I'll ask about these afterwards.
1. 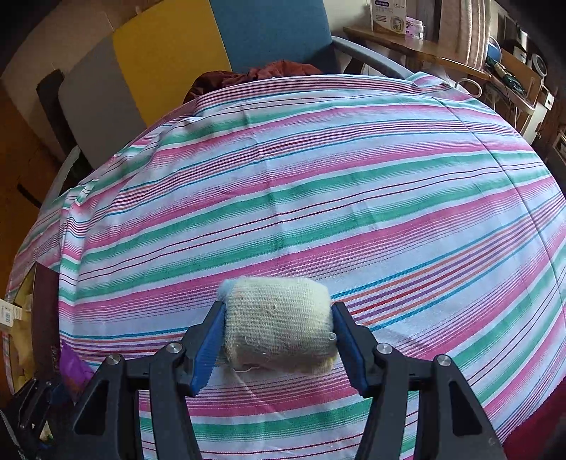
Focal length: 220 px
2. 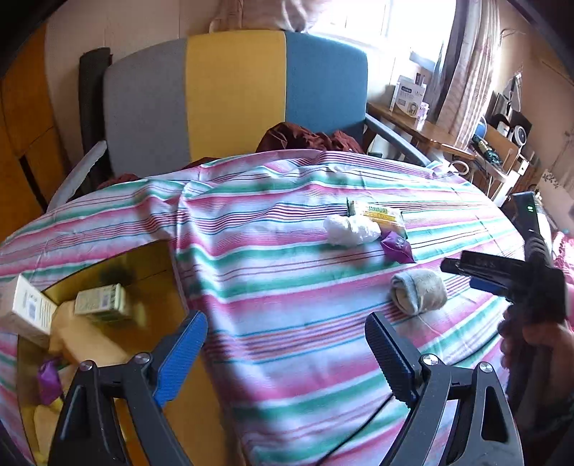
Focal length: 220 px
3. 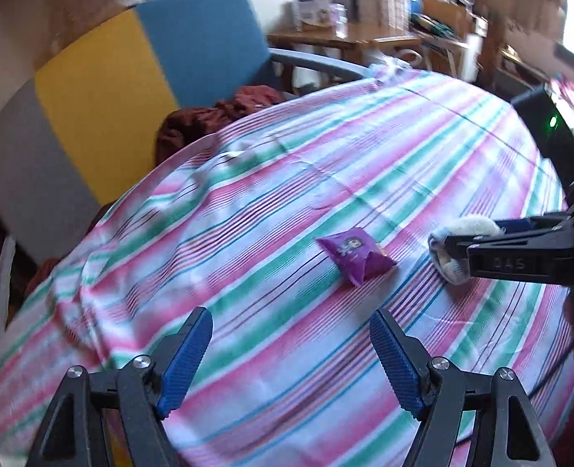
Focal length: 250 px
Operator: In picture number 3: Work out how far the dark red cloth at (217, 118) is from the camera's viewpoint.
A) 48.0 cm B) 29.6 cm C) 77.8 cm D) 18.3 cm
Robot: A
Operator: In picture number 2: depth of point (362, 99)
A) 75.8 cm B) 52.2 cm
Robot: A
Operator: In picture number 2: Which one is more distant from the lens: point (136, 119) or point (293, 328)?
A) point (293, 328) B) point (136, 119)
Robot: B
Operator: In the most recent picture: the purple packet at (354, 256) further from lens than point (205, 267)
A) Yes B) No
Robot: B
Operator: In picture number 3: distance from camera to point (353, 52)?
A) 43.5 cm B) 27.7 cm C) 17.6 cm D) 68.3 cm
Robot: D
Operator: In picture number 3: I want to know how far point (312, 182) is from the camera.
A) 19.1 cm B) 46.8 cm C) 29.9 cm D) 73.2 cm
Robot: C
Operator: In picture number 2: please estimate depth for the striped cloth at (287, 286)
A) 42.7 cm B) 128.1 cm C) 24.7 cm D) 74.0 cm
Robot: C
